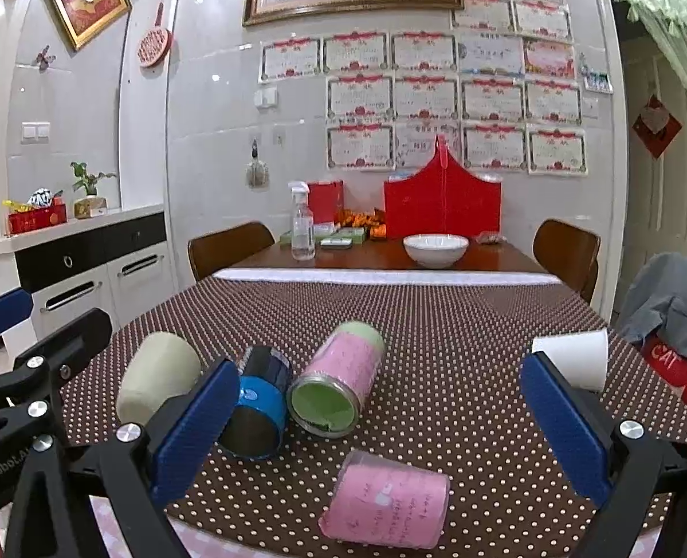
If I'm looking through this camera, how far away is the spot at pixel (216, 291) (inches)? Just the number.
29.0
what is distance of the spot at pixel (430, 183) to the camera
(Unit: inches) Just the number.
45.2
Range to the spot at pixel (158, 434) (inches)? Just the number.
2.9
the spot at pixel (90, 146) or the spot at pixel (172, 360) nearer to camera
spot at pixel (172, 360)
Give me the range from the camera to the spot at pixel (353, 183). (Unit: inches) Just the number.
55.1
the depth at the spot at pixel (342, 64) (inches)? Just the number.
49.7
From the spot at pixel (342, 64), how far is the spot at pixel (172, 360) (inches)? Just the number.
53.1
What is the true 3D distance from the spot at pixel (158, 434) to the spot at pixel (90, 146) (inches)? Just the number.
75.8
